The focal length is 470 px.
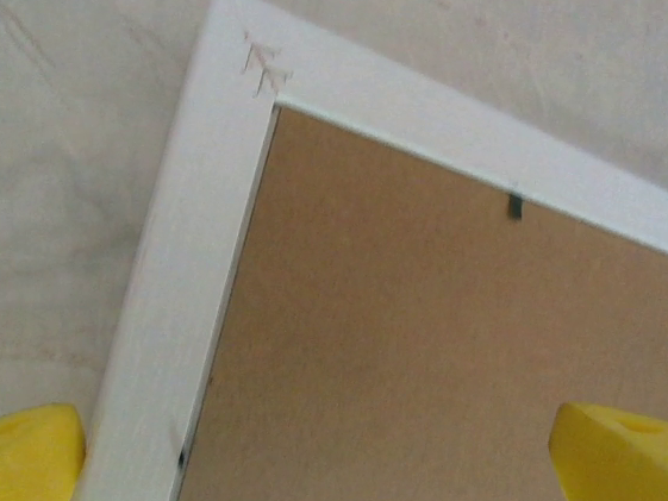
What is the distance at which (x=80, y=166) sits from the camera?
0.107 meters

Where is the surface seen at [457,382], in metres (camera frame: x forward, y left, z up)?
(0.139, -0.037, -0.039)

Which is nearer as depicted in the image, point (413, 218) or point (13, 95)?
point (13, 95)

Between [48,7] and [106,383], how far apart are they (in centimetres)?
8.5

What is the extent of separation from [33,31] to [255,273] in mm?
74

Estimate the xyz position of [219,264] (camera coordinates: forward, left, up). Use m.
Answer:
(0.108, 0.027, -0.003)

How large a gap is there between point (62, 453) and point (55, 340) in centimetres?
3.2

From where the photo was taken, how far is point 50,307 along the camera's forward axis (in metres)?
0.106

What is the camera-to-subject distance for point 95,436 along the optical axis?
3.75 inches

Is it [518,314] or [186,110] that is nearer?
[186,110]

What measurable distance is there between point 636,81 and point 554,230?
0.077m

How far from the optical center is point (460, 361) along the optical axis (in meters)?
0.139

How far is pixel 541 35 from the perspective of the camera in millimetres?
160

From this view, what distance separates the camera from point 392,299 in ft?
0.424

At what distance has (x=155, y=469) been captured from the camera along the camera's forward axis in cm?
10.1

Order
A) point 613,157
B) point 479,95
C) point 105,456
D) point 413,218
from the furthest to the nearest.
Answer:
point 613,157 > point 479,95 > point 413,218 > point 105,456

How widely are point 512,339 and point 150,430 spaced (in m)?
0.107

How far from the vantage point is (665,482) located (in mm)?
67

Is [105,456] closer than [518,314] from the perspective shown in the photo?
Yes

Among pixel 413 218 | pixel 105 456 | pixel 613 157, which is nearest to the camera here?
pixel 105 456

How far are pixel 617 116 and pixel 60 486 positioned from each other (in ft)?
0.674

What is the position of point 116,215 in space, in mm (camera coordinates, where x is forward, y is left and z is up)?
(111, 53, 8)

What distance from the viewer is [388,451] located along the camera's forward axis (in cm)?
13.0
